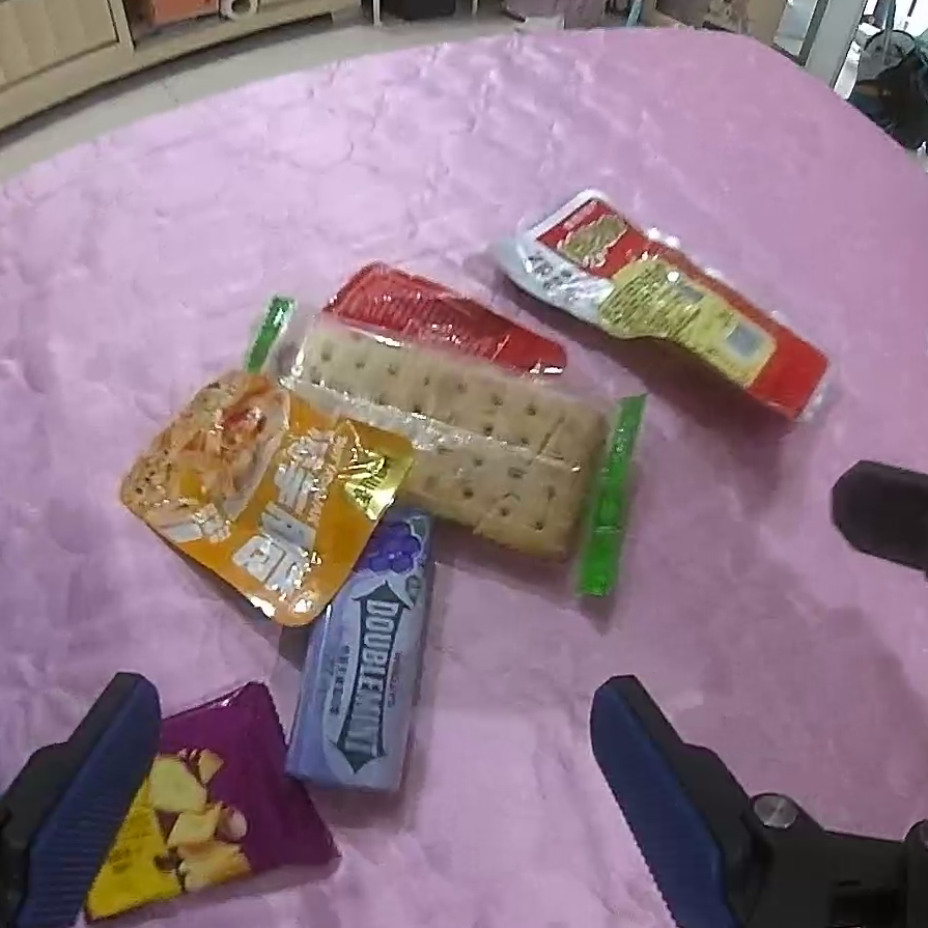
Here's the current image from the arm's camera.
Input: A person faces the camera. To push the red packet at 446,319 toward the orange foil pouch, which way should they slide it, their right or left?
Output: right
Input: Scanning the image from right to left, is the pale purple Doublemint gum pack passed before the purple snack packet at 207,807?
Output: yes
Input: Which is nearer the right edge of the frame, the orange foil pouch or the red packet at 446,319?
Output: the red packet
Input: Starting at the pale purple Doublemint gum pack and applying the offset to the purple snack packet at 207,807 twice, on which side of the purple snack packet at 207,807 do you land, right or left?
Output: left
